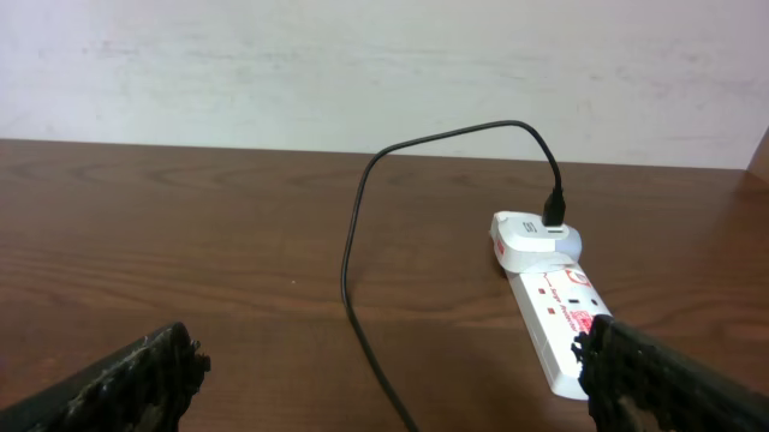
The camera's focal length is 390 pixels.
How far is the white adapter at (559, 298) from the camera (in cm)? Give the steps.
True size ~ 6.2 cm
Edges: (521, 314), (591, 285)
Size in pixels = sqrt((591 - 521)**2 + (314 - 285)**2) = 76 px
Depth = focal length * true size / size in pixels = 390 * 6.2 / 76 = 31.8 cm
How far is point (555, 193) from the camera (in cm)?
33.6
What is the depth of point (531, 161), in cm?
58.7
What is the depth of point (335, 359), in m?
0.28
